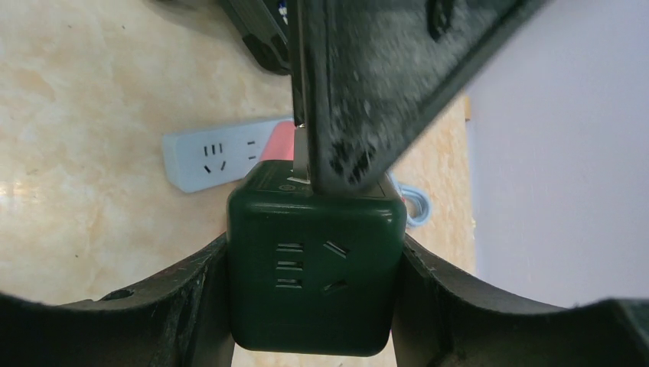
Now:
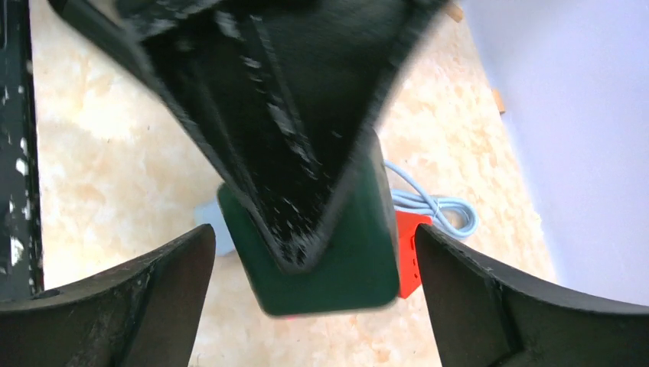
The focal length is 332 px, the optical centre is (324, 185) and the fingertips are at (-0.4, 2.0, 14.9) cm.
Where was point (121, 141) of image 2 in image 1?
[86, 30]
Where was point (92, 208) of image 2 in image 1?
[36, 103]
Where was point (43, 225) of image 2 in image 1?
out of view
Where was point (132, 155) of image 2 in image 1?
[97, 53]
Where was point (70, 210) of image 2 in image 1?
[5, 98]
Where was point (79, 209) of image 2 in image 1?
[18, 100]
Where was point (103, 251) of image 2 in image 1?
[42, 158]
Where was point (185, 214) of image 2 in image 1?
[151, 139]
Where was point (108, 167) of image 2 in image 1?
[64, 59]
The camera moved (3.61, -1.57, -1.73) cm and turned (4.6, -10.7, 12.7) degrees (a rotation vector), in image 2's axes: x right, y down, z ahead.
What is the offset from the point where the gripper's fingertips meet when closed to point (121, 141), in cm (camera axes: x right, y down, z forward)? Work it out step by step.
In image 1: (86, 30)
Lens distortion: small
With the camera's turn undone = (86, 30) rotated by (-4.6, 10.7, -12.7) degrees = (153, 118)
Disparity in x = 153 − 121 = 32 px
Pixels from centre = 153 − 324 = -171 px
Depth = (focal length × move right − pixels from centre × move ahead) / disparity = (332 × 3.61 − (-171) × (-1.73)) / 32 = (1198.52 − 295.83) / 32 = 902.69 / 32 = 28.2 cm
Right of the camera ≈ -17.5 cm
Down from the camera ≈ -3.8 cm
Offset = (right, down, depth) − fingertips = (-17.5, -3.8, 28.2) − (-0.4, 2.0, 14.9) = (-17.1, -5.8, 13.3) cm
If I closed now, would that point be between the fingertips? no
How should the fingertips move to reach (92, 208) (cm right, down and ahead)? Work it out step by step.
In image 1: (36, 103)
Lens distortion: small
With the camera's turn undone = (36, 103) rotated by (-4.6, 10.7, -12.7) degrees = (126, 189)
Disparity in x = 126 − 92 = 34 px
Pixels from centre = 126 − 324 = -198 px
Depth = (focal length × move right − pixels from centre × move ahead) / disparity = (332 × 3.61 − (-198) × (-1.73)) / 34 = (1198.52 − 342.54) / 34 = 855.98 / 34 = 25.2 cm
Right of the camera ≈ -17.8 cm
Down from the camera ≈ 1.7 cm
Offset = (right, down, depth) − fingertips = (-17.8, 1.7, 25.2) − (-0.4, 2.0, 14.9) = (-17.4, -0.3, 10.3) cm
If I closed now, would that point be between the fingertips? no
